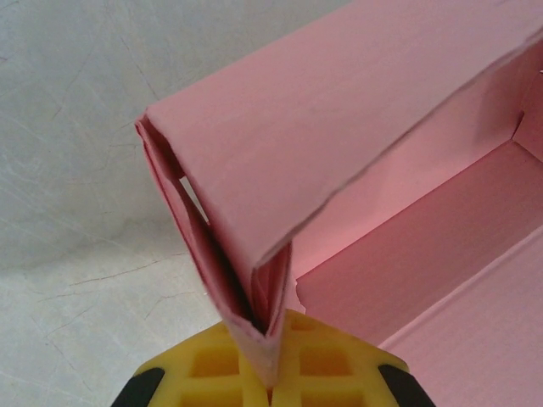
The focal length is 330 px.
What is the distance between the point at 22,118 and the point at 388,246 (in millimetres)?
148

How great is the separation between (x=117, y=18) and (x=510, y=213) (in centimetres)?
17.6

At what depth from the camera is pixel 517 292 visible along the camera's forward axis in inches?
5.46

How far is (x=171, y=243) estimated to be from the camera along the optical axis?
12.9 centimetres

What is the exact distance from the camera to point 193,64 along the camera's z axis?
4.94 inches

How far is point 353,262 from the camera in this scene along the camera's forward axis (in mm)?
142

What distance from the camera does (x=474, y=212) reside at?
146 mm

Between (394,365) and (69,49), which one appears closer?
(394,365)

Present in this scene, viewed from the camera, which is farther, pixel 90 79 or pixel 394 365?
pixel 90 79

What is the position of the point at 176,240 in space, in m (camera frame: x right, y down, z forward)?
(-0.035, 0.014, 0.129)

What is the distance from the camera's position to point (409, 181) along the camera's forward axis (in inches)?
5.56

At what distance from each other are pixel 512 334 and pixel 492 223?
0.048m

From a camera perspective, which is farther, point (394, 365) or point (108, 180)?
point (108, 180)

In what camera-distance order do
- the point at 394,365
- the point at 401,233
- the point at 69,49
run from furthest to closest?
the point at 401,233 → the point at 69,49 → the point at 394,365

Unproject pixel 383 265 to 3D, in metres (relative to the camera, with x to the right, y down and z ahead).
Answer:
(0.049, 0.026, 0.140)

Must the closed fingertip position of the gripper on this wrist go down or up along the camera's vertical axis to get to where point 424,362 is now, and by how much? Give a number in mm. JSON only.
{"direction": "down", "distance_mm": 30}

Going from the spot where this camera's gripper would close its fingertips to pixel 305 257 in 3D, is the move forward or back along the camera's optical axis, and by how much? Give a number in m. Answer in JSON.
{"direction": "forward", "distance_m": 0.044}

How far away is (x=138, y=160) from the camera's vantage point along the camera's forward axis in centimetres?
12.4

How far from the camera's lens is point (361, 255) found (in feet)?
0.468

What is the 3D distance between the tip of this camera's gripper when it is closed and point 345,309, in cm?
5.2

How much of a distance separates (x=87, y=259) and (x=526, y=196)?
0.184m

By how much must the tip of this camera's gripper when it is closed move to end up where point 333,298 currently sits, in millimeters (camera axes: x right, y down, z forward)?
(26, 3, 43)

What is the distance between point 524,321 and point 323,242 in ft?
0.304

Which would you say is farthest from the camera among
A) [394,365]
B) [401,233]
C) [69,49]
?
[401,233]

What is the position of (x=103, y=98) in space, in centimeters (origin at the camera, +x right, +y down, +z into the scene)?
(-5.9, -3.8, 11.9)

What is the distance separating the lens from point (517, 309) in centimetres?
13.9
